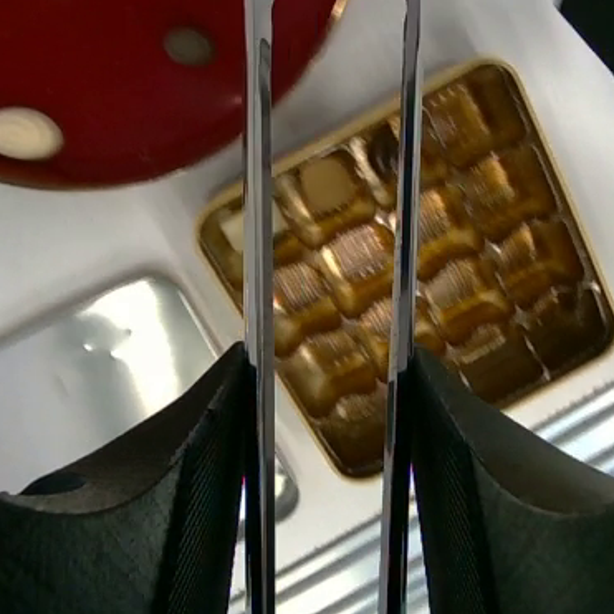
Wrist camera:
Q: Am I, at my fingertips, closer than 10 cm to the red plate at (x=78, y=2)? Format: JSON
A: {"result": false}
